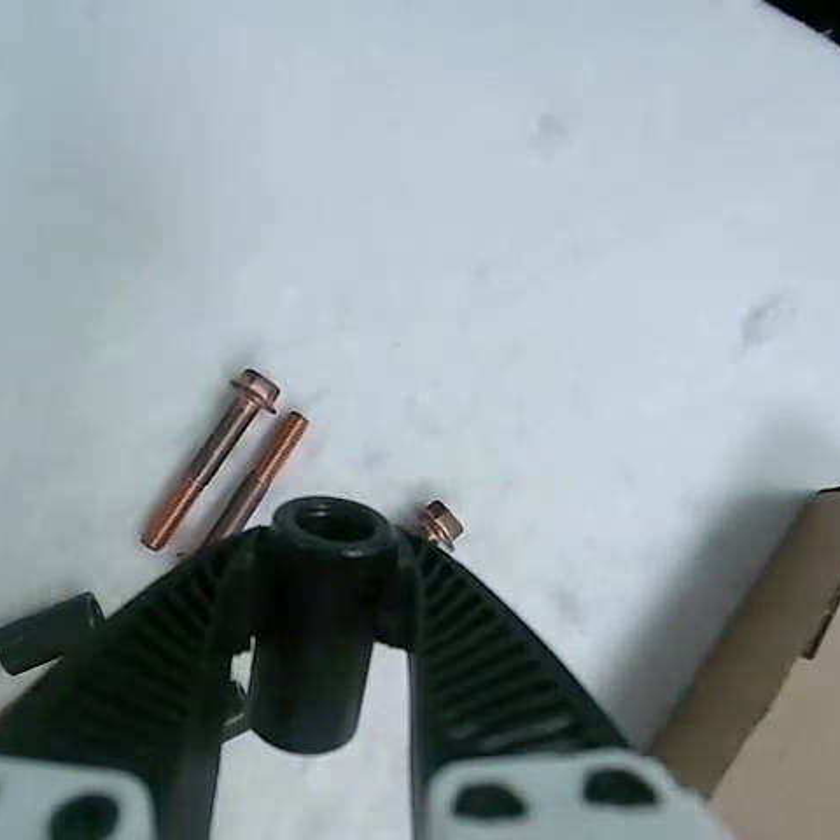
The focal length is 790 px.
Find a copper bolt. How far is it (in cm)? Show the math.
Position in the image: (258, 392)
Opposite edges: (162, 548), (265, 377)
Size in pixels = sqrt((265 - 162)^2 + (548 - 377)^2) = 200 px
Actual size ≈ 6.9 cm
Depth = focal length * actual size / size in pixels = 790 * 6.9 / 200 = 27.3 cm
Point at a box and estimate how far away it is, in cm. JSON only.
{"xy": [779, 734], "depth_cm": 29.3}
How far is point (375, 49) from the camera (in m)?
0.305
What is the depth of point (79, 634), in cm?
26.6
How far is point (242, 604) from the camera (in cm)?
11.8
